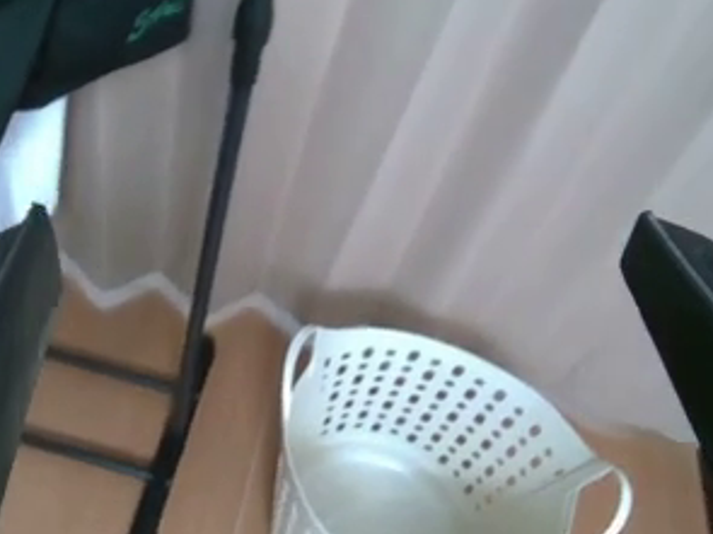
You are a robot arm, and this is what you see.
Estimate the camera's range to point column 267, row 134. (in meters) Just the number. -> 1.115
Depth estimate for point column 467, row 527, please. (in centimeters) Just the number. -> 130.3
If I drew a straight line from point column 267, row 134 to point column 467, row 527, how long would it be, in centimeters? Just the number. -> 72.2
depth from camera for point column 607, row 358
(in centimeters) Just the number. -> 140.7
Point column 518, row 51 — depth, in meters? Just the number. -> 0.944
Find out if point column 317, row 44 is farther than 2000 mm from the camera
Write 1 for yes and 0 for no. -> 0
